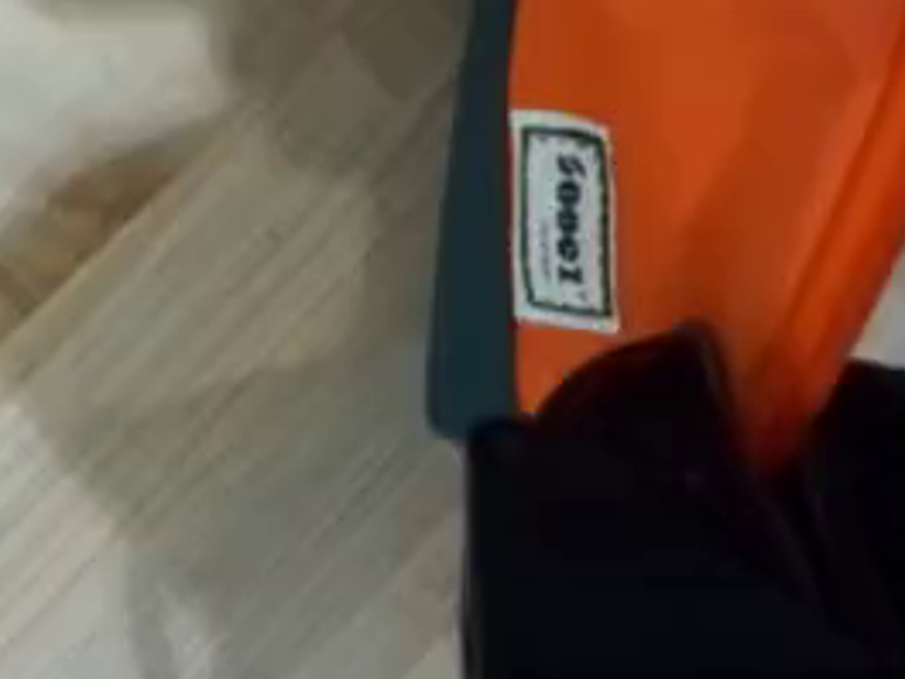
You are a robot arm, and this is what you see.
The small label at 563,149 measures 1.6 cm across.
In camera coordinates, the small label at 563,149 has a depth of 20.1 cm.
